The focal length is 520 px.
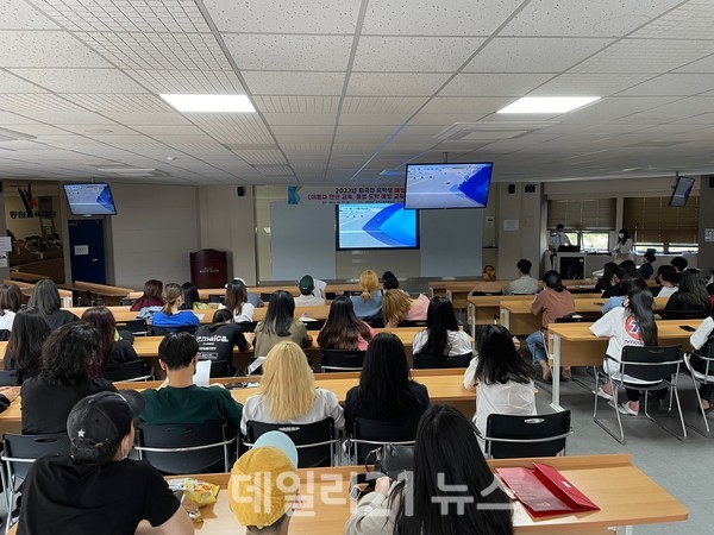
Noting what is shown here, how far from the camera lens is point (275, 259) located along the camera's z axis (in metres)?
12.7

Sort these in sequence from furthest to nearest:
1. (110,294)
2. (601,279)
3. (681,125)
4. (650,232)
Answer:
(650,232), (110,294), (601,279), (681,125)

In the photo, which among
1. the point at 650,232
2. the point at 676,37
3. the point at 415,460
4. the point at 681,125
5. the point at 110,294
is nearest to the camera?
the point at 415,460

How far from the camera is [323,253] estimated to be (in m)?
12.8

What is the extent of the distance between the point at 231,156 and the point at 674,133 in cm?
489

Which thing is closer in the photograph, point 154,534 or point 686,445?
point 154,534

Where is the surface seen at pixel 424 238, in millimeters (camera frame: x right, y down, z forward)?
(1692, -734, 13031)

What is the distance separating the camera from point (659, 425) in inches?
185

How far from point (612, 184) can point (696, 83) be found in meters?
10.8

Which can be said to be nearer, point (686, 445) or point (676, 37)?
point (676, 37)

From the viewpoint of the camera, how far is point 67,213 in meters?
10.8

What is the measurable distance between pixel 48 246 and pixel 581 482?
481 inches

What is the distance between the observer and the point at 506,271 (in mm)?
13391

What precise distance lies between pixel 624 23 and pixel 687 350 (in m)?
4.63

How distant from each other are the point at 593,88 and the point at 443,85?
96 cm

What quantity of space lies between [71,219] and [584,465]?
1120 cm

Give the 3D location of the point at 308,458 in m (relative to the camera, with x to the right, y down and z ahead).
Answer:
(-0.26, 1.01, 2.74)

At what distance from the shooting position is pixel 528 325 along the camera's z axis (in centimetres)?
673

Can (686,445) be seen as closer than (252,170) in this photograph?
Yes

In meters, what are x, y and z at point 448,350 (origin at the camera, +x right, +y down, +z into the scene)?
(0.73, 0.66, 4.16)

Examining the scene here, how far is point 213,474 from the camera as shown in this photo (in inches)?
85.0

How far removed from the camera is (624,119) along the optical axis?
14.0ft

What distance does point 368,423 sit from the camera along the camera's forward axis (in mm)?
2742
